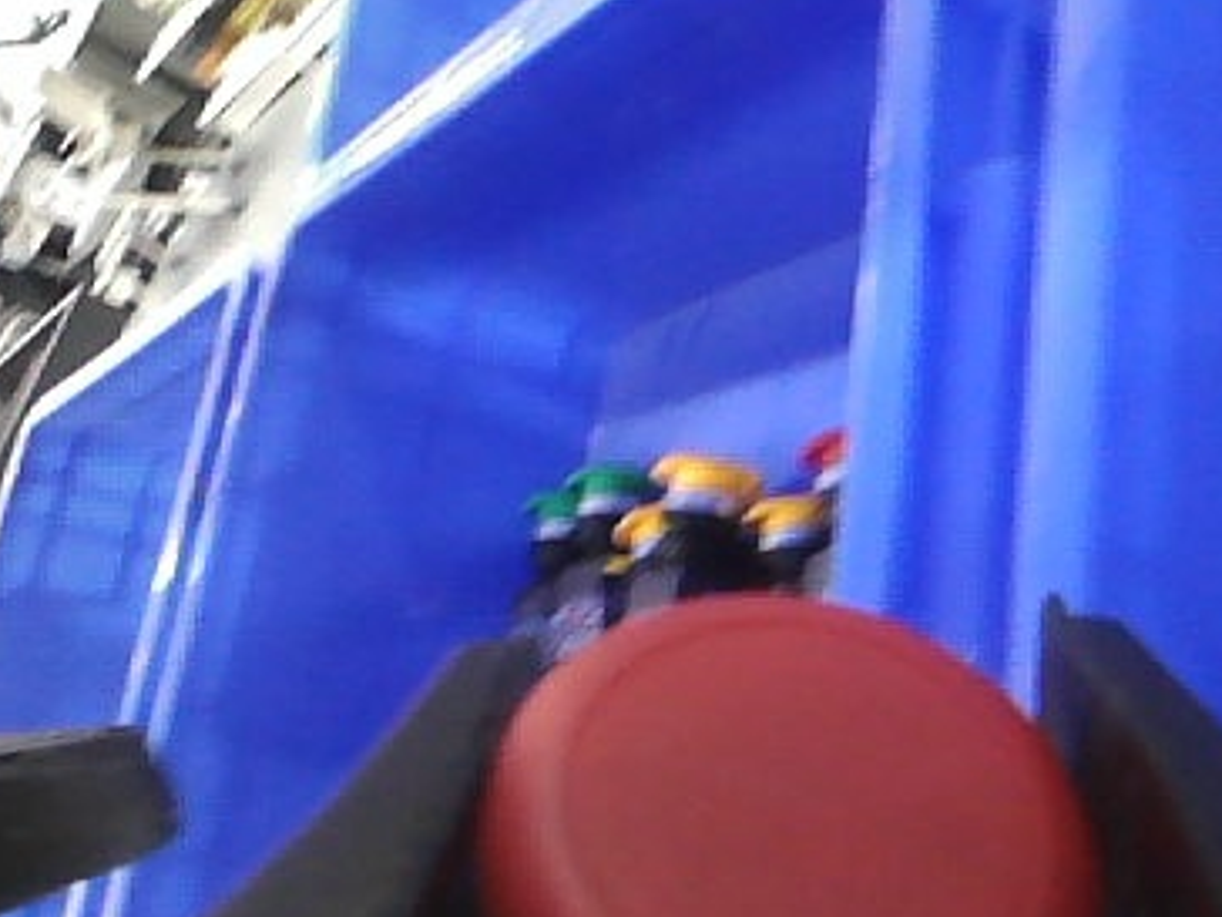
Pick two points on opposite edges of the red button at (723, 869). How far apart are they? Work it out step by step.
Real size ~ 3.5 cm
Endpoints: (485, 869), (1096, 869)
Apparent size = 1096 - 485 = 611 px
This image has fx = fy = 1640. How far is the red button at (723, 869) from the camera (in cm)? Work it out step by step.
Depth = focal length * real size / apparent size = 1640 * 3.5 / 611 = 9.4 cm
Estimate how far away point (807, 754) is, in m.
0.097
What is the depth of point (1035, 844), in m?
0.094
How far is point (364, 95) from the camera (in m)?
0.704
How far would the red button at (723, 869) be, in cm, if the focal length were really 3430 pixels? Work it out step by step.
Depth = focal length * real size / apparent size = 3430 * 3.5 / 611 = 19.6 cm
